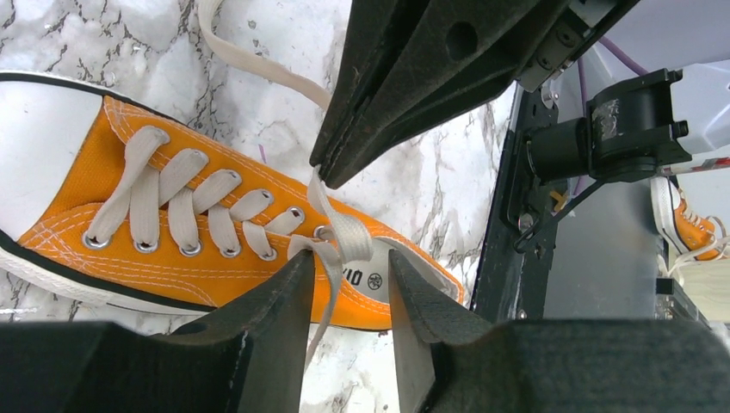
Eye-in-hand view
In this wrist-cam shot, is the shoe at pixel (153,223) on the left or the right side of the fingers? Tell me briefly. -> It's left for the shoe at pixel (153,223).
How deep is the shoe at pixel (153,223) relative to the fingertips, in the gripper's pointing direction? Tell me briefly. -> I'd say 0.5 in.
